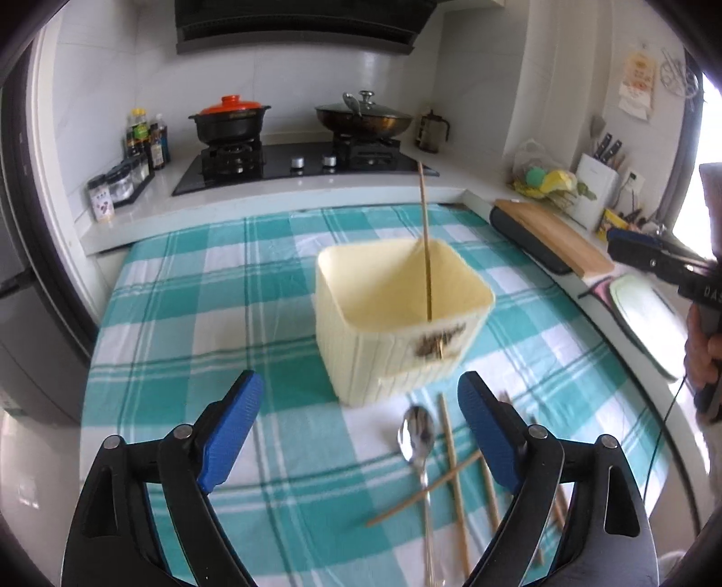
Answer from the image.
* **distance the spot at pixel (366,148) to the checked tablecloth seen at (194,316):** 71 centimeters
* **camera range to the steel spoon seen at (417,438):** 26 centimeters
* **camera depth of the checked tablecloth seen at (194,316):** 36 centimeters
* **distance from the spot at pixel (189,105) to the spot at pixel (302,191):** 71 centimeters
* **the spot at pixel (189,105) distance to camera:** 71 centimeters
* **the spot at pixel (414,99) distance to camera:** 101 centimeters
